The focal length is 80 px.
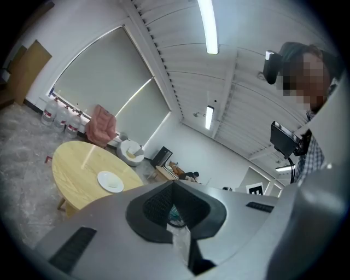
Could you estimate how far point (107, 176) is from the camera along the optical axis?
35.8 cm

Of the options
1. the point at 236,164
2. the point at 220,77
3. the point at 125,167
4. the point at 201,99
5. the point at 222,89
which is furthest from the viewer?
the point at 236,164

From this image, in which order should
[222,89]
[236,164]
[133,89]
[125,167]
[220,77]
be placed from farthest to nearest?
[236,164] > [133,89] > [222,89] > [220,77] > [125,167]

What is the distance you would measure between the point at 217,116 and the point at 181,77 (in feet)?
5.393

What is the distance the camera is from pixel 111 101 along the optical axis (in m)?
1.699

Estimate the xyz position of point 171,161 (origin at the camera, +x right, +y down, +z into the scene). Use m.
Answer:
(-0.072, 0.957, 3.679)

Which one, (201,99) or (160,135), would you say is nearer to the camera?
(201,99)

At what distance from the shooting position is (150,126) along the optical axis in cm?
320.2

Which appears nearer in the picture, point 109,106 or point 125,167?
point 125,167

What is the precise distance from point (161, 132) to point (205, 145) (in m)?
2.017

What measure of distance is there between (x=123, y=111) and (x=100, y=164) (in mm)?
2205

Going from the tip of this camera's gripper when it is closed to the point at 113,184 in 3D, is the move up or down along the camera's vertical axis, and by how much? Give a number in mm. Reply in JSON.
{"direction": "down", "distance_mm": 173}

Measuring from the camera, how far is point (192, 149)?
368.1cm

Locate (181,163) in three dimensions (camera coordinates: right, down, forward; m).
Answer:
(0.389, 1.030, 3.563)

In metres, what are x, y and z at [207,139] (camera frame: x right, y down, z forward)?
(1.606, -0.040, 3.673)

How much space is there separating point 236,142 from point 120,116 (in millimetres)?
4196

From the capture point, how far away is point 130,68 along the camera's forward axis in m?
1.589

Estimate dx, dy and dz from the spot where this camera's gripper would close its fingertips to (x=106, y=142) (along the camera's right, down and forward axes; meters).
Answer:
(-1.427, -0.014, 1.371)

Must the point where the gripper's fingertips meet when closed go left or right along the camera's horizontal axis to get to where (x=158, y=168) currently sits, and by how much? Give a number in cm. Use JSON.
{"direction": "left", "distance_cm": 41.9}

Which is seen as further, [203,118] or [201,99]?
[203,118]

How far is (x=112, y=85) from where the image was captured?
1498mm

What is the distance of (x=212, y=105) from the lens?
2.241m

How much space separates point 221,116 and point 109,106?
3.160m

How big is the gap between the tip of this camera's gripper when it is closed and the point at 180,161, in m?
3.626

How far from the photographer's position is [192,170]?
3.356 meters

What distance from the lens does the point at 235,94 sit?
1412mm

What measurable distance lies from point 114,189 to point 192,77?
2547 mm
